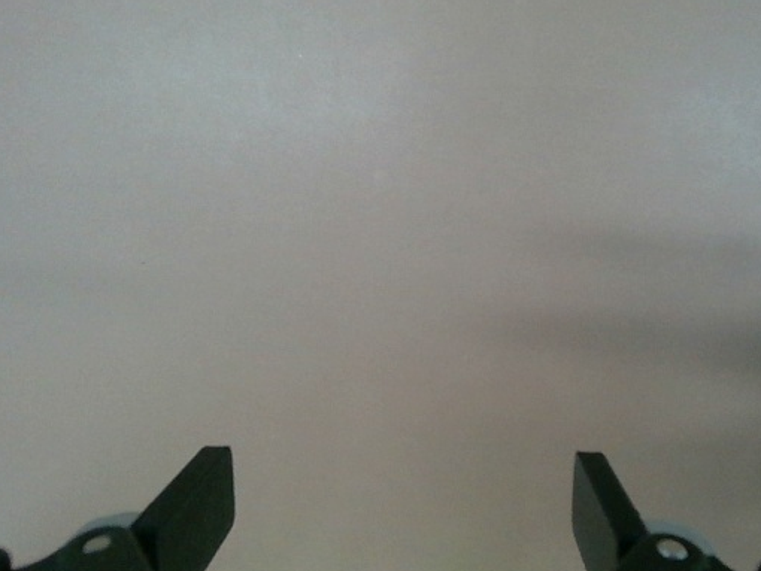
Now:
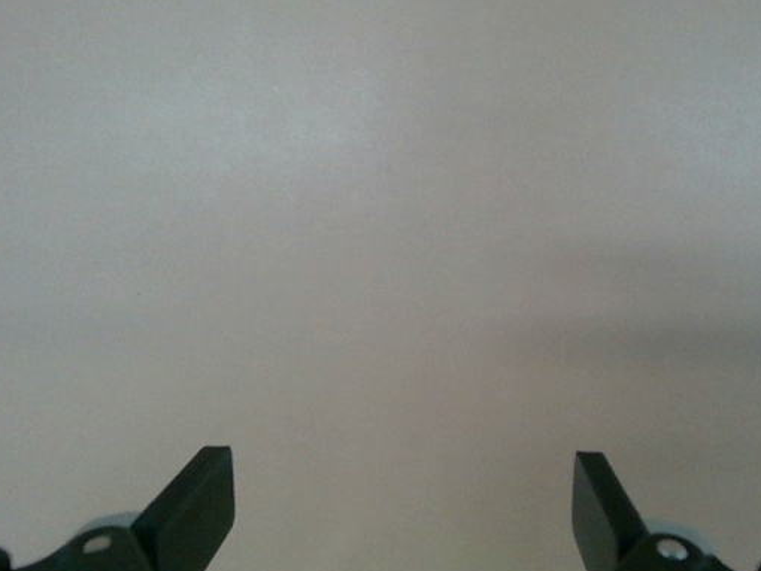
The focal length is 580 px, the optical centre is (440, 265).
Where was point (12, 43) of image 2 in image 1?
out of view
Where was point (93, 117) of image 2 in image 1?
[104, 71]
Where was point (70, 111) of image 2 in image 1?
[80, 63]
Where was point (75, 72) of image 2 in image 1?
[87, 21]
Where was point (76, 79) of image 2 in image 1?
[88, 29]
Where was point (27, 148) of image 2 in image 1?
[31, 99]
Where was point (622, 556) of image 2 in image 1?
on the gripper
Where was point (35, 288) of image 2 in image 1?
[32, 248]
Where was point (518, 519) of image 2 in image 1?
[520, 520]
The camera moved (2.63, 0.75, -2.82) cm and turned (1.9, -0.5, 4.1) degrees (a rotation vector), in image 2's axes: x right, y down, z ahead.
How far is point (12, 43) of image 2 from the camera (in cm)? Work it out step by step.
Match in image 1: out of view, so can't triangulate
Depth by eye ≈ 60.2 cm
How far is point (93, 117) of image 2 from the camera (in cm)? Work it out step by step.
Match in image 1: (104, 71)
Lens distortion: small
With the camera's turn undone = (104, 71) rotated by (-1.9, 0.5, -4.1) degrees = (102, 117)
Disparity in x = 102 − 93 = 9 px, too small to triangulate
Depth by eye ≈ 61.1 cm
